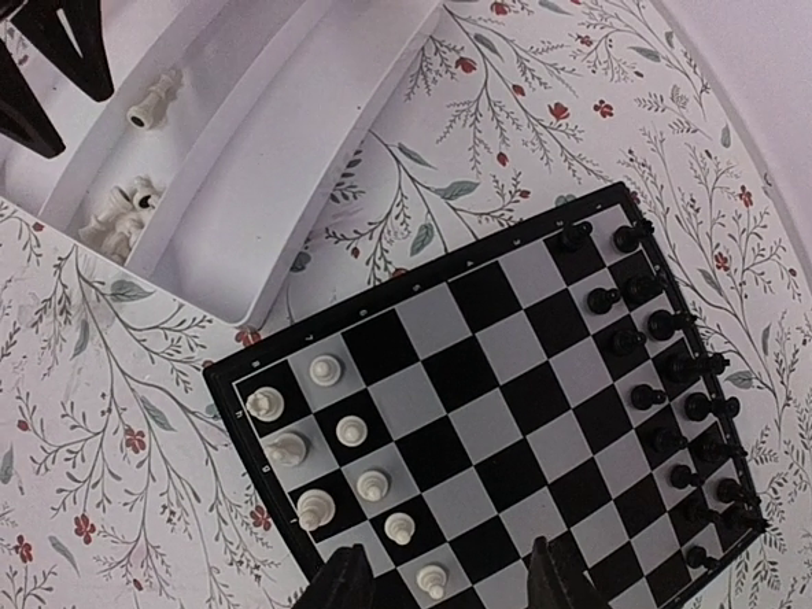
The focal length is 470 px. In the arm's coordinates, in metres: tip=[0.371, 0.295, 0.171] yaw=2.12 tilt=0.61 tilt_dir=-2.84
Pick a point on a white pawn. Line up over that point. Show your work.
White pawn: pixel (316, 508)
Where the gripper would land: (397, 470)
Gap right in the picture ≈ -0.043 m
Gap up in the picture ≈ -0.018 m
Picture right, in the arm's axes = (cos(yaw), sin(yaw)) = (cos(2.12), sin(2.12)) = (-0.522, 0.853)
Picture up, in the arm's axes = (-sin(yaw), cos(yaw)) = (-0.853, -0.522)
Move = gap right × picture right + gap up × picture up = -0.043 × (-0.522, 0.853) + (-0.018) × (-0.853, -0.522) = (0.038, -0.027) m
Goal = tip + move = (0.371, 0.295) + (0.038, -0.027) = (0.409, 0.268) m
Length of the move = √(0.038² + (-0.027)²) = 0.047 m
Lined up already (within 0.02 m)? 0.047 ≥ 0.02, so no
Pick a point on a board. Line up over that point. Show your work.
Board: pixel (486, 380)
Where the gripper would land: (397, 470)
Gap right in the picture ≈ 0.048 m
Gap up in the picture ≈ 0.047 m
Picture right, in the arm's axes = (cos(yaw), sin(yaw)) = (cos(2.12), sin(2.12)) = (-0.522, 0.853)
Picture up, in the arm's axes = (-sin(yaw), cos(yaw)) = (-0.853, -0.522)
Move = gap right × picture right + gap up × picture up = 0.048 × (-0.522, 0.853) + 0.047 × (-0.853, -0.522) = (-0.065, 0.016) m
Goal = tip + move = (0.371, 0.295) + (-0.065, 0.016) = (0.306, 0.311) m
Length of the move = √((-0.065)² + 0.016²) = 0.067 m
Lined up already (within 0.02 m)? 0.067 ≥ 0.02, so no
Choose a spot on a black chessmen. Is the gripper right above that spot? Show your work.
Black chessmen: pixel (645, 397)
Where the gripper would land: (397, 470)
Gap right in the picture ≈ 0.146 m
Gap up in the picture ≈ 0.033 m
Picture right, in the arm's axes = (cos(yaw), sin(yaw)) = (cos(2.12), sin(2.12)) = (-0.522, 0.853)
Picture up, in the arm's axes = (-sin(yaw), cos(yaw)) = (-0.853, -0.522)
Move = gap right × picture right + gap up × picture up = 0.146 × (-0.522, 0.853) + 0.033 × (-0.853, -0.522) = (-0.104, 0.107) m
Goal = tip + move = (0.371, 0.295) + (-0.104, 0.107) = (0.267, 0.402) m
Length of the move = √((-0.104)² + 0.107²) = 0.149 m
Lined up (within 0.02 m)? 0.149 ≥ 0.02, so no
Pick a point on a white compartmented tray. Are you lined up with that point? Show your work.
White compartmented tray: pixel (288, 78)
Where the gripper would land: (397, 470)
Gap right in the picture ≈ -0.073 m
Gap up in the picture ≈ 0.244 m
Picture right, in the arm's axes = (cos(yaw), sin(yaw)) = (cos(2.12), sin(2.12)) = (-0.522, 0.853)
Picture up, in the arm's axes = (-sin(yaw), cos(yaw)) = (-0.853, -0.522)
Move = gap right × picture right + gap up × picture up = -0.073 × (-0.522, 0.853) + 0.244 × (-0.853, -0.522) = (-0.170, -0.190) m
Goal = tip + move = (0.371, 0.295) + (-0.170, -0.190) = (0.201, 0.105) m
Length of the move = √((-0.170)² + (-0.190)²) = 0.255 m
Lined up (within 0.02 m)? 0.255 ≥ 0.02, so no
